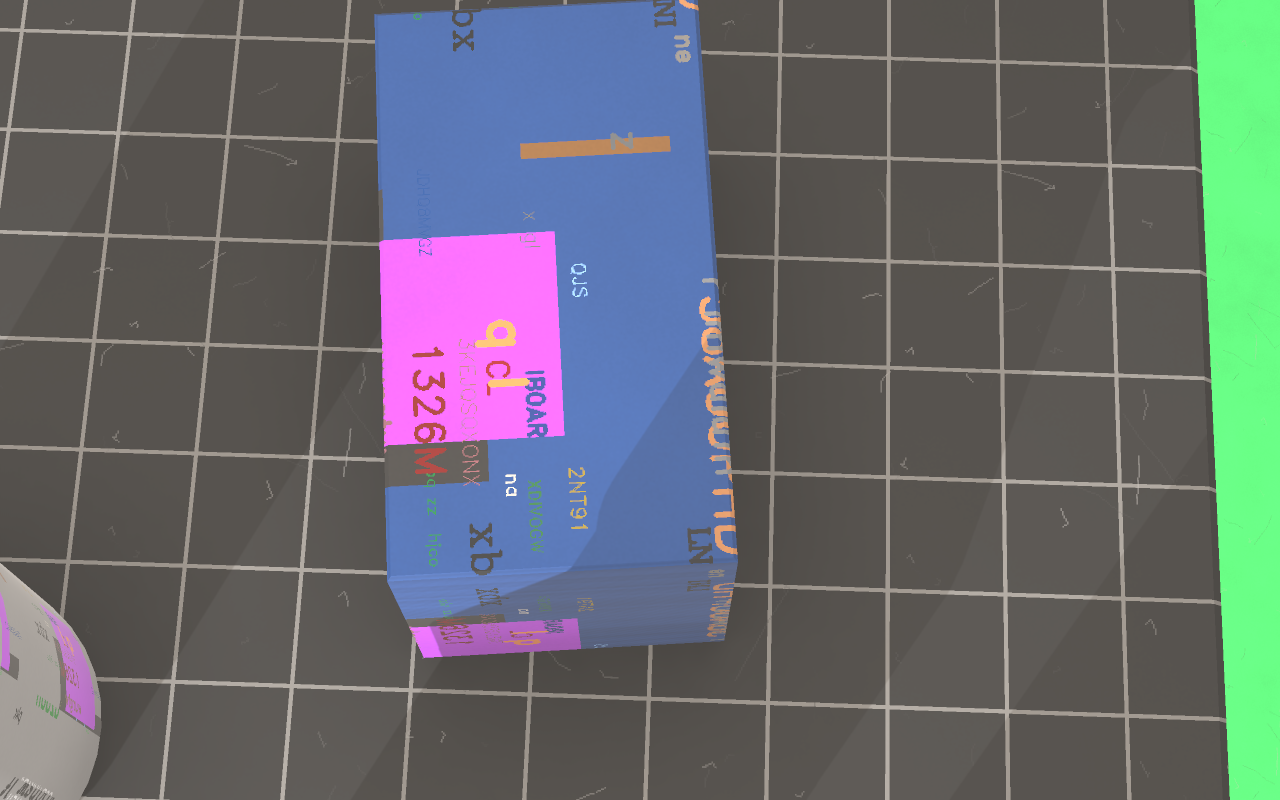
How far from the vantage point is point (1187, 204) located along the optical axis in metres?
0.501

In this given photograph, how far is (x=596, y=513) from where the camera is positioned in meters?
0.404

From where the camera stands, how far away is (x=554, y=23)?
1.424 ft

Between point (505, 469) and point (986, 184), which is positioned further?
point (986, 184)

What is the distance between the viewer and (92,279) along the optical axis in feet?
1.626

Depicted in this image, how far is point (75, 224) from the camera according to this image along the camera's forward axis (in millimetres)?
499

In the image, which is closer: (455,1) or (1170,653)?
(1170,653)

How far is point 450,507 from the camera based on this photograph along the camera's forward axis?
0.404 metres

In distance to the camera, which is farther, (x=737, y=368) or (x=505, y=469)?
(x=737, y=368)

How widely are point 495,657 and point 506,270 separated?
94 millimetres

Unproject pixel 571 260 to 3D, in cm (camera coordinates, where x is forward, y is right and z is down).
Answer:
(41.9, -1.3, -2.6)

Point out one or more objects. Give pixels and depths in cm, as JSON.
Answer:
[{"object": "box", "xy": [551, 330], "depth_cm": 41.5}]

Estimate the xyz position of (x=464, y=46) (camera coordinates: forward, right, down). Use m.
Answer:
(0.432, -0.034, -0.069)

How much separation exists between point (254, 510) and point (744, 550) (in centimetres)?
10.6

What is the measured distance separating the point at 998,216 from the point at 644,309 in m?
0.118

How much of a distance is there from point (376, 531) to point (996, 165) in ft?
0.531

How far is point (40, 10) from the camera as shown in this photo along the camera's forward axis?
1.692 feet

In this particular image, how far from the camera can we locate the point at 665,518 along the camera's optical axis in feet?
1.324
